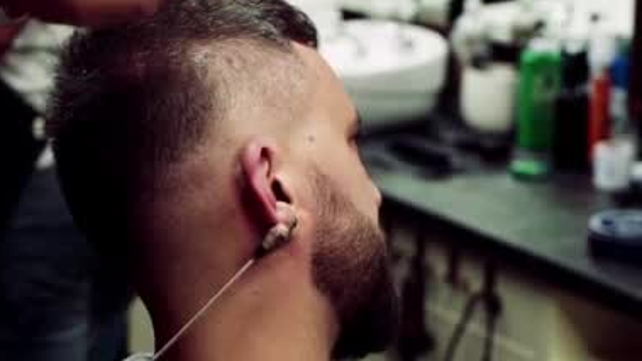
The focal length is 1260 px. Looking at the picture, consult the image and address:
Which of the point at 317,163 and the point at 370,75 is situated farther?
the point at 370,75

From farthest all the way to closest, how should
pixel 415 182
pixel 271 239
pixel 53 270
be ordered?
pixel 415 182, pixel 53 270, pixel 271 239

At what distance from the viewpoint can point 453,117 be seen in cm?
309

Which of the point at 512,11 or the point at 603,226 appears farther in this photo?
the point at 512,11

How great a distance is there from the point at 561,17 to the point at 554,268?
2.81ft

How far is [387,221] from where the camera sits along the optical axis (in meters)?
2.67

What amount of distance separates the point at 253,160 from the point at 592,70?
1.61 m

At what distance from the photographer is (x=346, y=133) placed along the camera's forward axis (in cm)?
144

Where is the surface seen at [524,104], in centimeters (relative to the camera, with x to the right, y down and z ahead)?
(44, -16, 274)

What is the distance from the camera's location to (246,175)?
4.32ft

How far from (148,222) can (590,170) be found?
1.56 metres

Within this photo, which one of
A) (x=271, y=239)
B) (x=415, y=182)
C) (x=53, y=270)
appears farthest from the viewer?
(x=415, y=182)

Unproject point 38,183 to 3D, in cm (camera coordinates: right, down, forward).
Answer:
(-48, 1, 213)

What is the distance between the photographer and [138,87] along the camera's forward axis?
1.36 m

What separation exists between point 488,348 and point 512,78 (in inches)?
27.1

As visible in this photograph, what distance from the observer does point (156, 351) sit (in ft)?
4.70

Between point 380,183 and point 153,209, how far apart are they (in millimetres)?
1350

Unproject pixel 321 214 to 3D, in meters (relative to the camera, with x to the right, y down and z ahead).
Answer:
(0.00, 0.04, 1.38)

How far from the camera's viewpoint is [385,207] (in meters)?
2.65

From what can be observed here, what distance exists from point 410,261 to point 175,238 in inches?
51.6

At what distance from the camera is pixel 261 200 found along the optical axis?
1.32m

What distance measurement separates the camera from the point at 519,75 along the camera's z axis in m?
2.85
